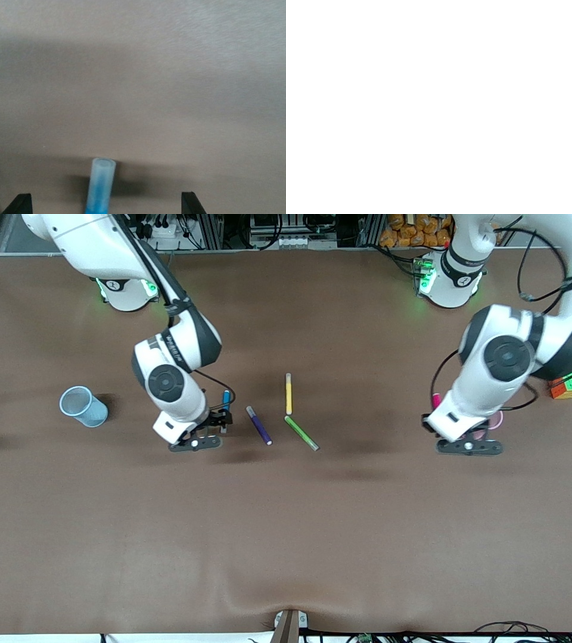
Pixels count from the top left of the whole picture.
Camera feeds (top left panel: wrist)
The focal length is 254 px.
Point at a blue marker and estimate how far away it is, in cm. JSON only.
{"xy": [97, 209], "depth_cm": 17.5}
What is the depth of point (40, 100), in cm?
16.6
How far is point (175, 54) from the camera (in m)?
0.159
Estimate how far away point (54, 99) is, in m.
0.166
